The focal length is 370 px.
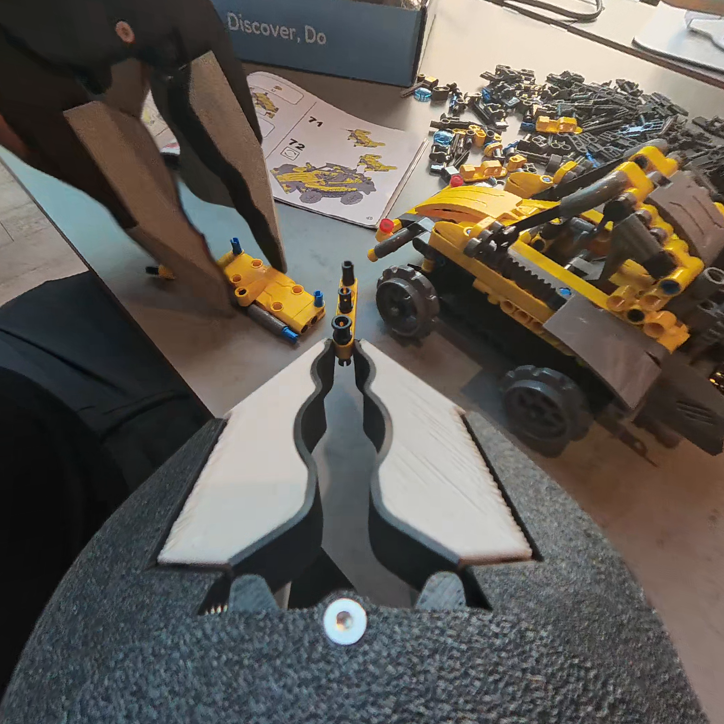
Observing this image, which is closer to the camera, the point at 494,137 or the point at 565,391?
the point at 565,391

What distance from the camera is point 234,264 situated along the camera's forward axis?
22.1 centimetres

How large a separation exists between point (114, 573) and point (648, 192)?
0.624 ft

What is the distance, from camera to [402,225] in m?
0.222

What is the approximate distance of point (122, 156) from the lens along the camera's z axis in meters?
0.147

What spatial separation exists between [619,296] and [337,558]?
151 mm

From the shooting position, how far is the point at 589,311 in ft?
0.474

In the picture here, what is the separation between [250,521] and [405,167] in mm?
293

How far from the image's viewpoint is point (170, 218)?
0.164 meters

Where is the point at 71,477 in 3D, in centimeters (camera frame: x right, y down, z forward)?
(-16.3, 6.5, 20.0)

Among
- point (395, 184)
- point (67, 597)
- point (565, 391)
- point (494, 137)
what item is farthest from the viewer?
point (494, 137)

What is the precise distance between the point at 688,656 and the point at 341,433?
0.155 meters

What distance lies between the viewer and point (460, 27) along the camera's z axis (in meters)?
0.463

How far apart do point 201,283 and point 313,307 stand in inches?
2.28

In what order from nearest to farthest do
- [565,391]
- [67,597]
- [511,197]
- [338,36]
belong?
[67,597] < [565,391] < [511,197] < [338,36]

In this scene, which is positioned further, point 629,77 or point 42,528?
point 629,77

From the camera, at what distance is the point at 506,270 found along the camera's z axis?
171mm

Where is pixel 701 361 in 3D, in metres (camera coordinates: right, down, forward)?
(0.135, 0.000, 0.155)

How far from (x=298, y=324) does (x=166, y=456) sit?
0.472 ft

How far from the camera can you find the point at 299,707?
4.1cm

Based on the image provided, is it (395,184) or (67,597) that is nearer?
(67,597)

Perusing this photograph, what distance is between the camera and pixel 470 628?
50mm

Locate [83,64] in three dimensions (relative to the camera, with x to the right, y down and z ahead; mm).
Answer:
(-97, -102, 132)
